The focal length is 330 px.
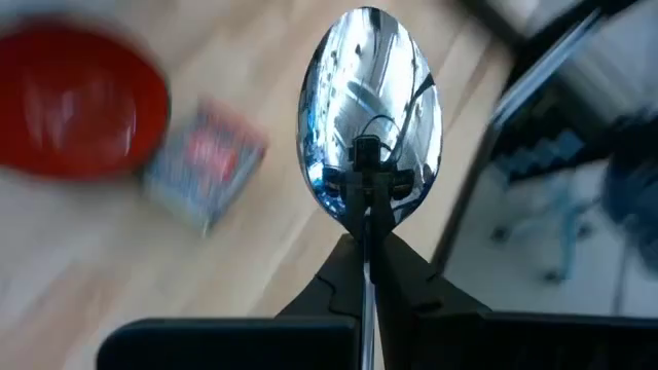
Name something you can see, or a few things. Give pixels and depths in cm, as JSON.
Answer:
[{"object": "red bowl", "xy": [77, 98], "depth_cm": 23.2}]

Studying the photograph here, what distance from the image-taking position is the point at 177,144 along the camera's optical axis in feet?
0.794

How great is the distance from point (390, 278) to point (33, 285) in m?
0.270

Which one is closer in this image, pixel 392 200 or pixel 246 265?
pixel 392 200

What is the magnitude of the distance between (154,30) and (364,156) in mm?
291

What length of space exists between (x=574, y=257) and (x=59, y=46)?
201.2 centimetres

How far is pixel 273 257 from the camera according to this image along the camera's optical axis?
0.960 feet

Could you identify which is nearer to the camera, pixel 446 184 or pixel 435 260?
pixel 435 260

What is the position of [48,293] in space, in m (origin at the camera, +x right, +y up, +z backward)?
(-0.196, -0.073, -0.228)

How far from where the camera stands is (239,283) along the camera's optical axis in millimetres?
277

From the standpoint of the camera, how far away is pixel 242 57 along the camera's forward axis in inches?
12.73

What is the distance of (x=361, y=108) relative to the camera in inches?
4.03

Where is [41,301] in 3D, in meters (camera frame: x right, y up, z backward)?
(-0.199, -0.078, -0.226)

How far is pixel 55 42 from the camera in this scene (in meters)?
0.214

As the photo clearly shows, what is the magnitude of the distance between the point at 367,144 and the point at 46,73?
24.1 cm

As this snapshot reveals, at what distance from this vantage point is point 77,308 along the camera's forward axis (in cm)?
23.2

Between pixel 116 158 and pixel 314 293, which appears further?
pixel 116 158

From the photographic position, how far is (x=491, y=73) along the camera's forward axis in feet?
1.519
